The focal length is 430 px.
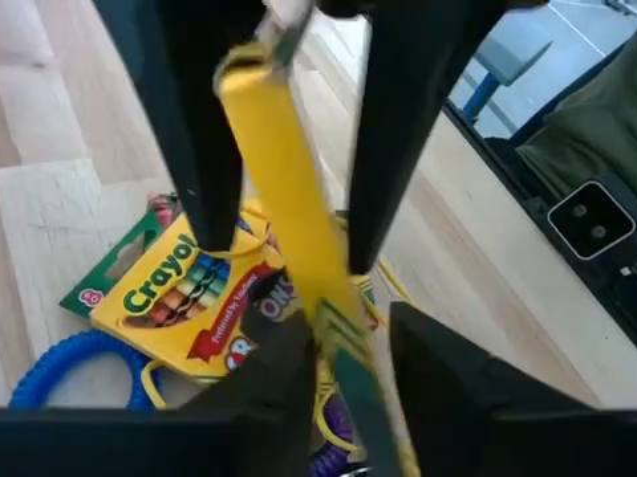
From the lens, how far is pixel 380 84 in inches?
2.94

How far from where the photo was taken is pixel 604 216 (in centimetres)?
28.0

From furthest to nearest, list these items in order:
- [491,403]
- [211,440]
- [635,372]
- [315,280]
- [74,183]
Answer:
[635,372], [74,183], [315,280], [491,403], [211,440]

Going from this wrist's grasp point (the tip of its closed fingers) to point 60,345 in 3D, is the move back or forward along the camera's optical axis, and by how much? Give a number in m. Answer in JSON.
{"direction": "forward", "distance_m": 0.053}

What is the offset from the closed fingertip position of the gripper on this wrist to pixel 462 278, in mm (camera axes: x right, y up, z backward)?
(78, -5, -155)

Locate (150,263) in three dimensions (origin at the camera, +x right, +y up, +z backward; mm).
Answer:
(-70, -10, -180)

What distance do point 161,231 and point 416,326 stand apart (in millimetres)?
149

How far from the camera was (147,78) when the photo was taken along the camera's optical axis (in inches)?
3.45

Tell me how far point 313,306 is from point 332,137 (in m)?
0.226

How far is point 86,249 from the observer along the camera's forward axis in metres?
0.194

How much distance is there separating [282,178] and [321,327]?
3.3cm

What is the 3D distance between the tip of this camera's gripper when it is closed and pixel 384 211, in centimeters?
3.6

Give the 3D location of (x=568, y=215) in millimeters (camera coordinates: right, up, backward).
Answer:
(173, 16, -297)

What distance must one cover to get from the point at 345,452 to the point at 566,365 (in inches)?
6.50

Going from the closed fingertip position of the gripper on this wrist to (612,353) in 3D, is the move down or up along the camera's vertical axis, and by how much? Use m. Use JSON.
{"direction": "down", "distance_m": 0.053}

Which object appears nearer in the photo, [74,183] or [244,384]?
[244,384]

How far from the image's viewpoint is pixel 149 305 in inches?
6.65

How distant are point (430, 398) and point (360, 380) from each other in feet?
0.063

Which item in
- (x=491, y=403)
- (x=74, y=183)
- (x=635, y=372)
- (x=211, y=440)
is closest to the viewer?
(x=211, y=440)

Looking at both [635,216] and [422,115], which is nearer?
[422,115]

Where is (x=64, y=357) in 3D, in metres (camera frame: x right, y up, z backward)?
(-0.096, -0.045, -0.161)

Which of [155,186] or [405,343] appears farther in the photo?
[155,186]

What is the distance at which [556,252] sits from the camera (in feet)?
1.022

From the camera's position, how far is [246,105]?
0.073 meters

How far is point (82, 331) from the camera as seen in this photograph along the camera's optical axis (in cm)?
16.9

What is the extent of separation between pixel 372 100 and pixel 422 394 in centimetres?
5.6

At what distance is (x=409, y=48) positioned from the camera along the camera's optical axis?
7.1cm
